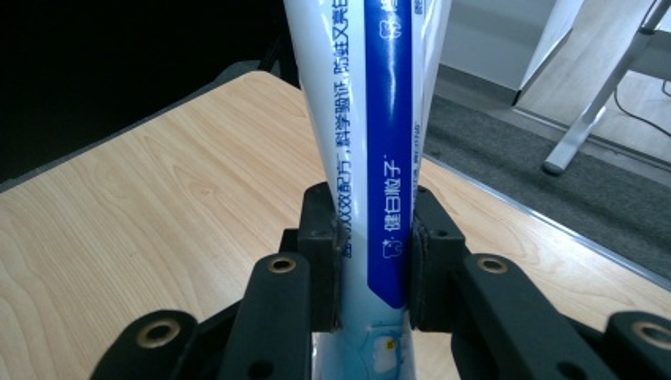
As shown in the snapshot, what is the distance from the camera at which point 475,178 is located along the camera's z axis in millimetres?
1204

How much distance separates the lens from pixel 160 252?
320 millimetres

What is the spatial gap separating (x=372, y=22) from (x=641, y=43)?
4.866 ft

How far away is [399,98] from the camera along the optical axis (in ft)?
0.240

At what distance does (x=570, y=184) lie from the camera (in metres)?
1.180

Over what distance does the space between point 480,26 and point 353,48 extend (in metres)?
1.569

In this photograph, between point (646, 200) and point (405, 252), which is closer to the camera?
point (405, 252)

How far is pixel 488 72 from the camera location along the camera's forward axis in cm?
147.1

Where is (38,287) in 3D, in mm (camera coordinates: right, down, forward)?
(-259, 86, 299)

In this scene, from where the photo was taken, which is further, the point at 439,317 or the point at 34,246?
the point at 34,246

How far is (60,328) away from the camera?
0.275m

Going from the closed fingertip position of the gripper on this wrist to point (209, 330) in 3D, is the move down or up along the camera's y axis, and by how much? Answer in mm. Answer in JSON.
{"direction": "down", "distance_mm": 19}

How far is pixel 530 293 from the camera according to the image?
6.2cm

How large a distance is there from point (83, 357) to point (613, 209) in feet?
4.558

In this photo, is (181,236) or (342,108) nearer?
(342,108)

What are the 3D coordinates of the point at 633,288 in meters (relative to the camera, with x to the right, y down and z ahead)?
(0.254, 0.084, 0.290)

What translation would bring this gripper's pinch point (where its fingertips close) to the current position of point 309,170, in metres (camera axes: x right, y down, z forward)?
(-0.037, -0.028, 0.276)

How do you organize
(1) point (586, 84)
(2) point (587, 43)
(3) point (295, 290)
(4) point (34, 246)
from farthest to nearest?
(2) point (587, 43), (1) point (586, 84), (4) point (34, 246), (3) point (295, 290)

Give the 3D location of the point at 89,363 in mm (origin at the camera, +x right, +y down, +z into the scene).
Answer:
(-185, 131, 258)

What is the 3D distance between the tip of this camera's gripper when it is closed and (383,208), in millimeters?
34

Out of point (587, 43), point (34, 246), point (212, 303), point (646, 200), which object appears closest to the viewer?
point (212, 303)

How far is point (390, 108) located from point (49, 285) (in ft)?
1.185

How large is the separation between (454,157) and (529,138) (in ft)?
1.073

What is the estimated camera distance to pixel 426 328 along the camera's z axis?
0.256 feet

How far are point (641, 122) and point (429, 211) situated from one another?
1799 millimetres

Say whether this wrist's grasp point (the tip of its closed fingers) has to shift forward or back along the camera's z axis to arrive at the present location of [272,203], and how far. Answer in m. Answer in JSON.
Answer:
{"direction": "forward", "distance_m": 0.245}

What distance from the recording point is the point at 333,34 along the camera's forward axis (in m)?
0.071
